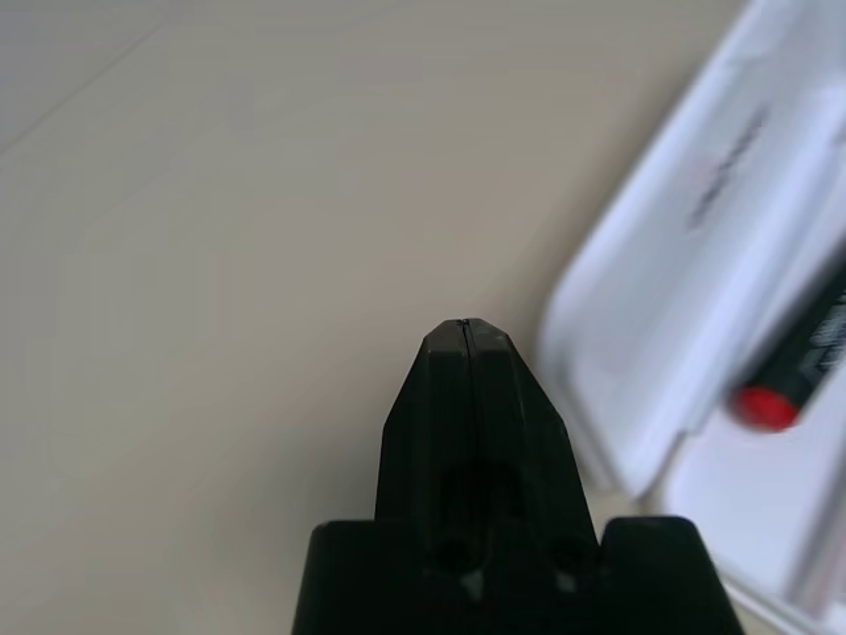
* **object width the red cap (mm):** 11
